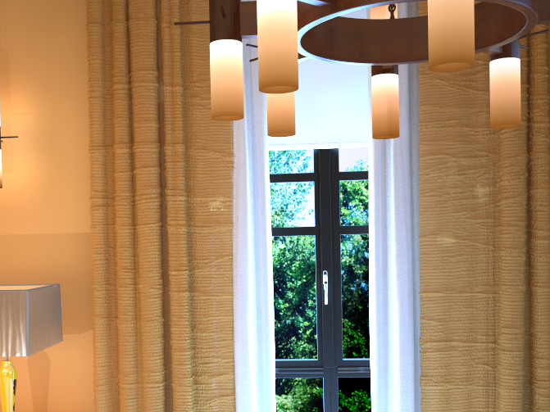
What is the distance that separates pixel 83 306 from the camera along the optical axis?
3.83 m

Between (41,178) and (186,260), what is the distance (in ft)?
3.11

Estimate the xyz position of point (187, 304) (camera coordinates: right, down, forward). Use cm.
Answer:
(-44, 50, 362)

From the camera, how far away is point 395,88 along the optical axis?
2404 millimetres

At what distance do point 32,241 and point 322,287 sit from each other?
1.61 metres

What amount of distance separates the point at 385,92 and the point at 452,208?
4.69 feet

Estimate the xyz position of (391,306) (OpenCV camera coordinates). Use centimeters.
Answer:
(59, 51, 370)

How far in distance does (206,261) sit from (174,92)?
0.86 meters

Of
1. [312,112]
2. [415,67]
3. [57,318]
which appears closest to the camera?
[57,318]

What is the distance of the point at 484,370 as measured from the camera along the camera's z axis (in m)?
3.64

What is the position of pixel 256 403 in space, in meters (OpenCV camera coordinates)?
(-0.10, 1.01, 3.67)

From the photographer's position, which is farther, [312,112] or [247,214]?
[312,112]

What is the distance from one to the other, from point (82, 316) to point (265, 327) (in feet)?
3.28

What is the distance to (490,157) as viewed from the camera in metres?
3.69

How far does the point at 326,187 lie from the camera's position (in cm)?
407

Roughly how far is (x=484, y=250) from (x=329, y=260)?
828mm

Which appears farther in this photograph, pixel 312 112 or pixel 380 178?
pixel 312 112

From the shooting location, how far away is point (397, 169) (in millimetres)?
3681

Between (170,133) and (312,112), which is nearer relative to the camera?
(170,133)

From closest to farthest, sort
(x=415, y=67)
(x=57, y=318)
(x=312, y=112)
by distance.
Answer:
(x=57, y=318) → (x=415, y=67) → (x=312, y=112)

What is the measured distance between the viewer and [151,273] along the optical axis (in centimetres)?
361

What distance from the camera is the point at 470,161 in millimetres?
3685

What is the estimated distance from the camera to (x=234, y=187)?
3700 millimetres
